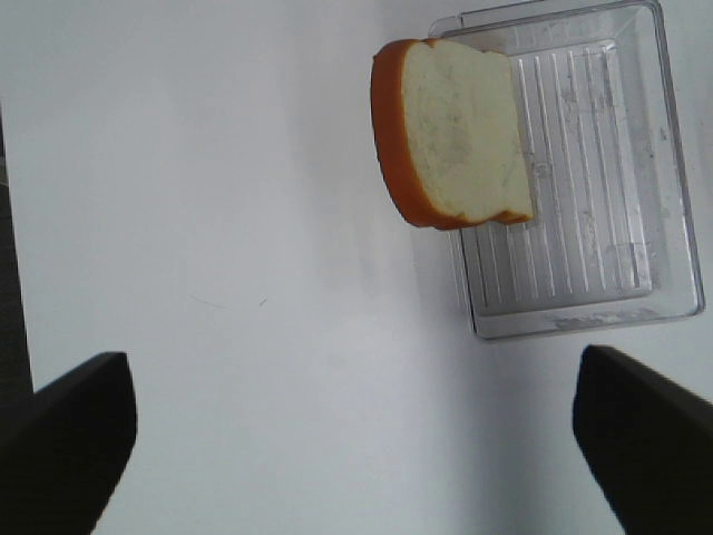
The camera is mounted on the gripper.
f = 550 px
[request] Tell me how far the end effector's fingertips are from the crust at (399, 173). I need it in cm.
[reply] About 16.0cm.
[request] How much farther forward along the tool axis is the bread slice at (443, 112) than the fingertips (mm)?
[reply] About 190mm.
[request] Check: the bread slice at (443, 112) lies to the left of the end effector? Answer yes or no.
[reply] No.
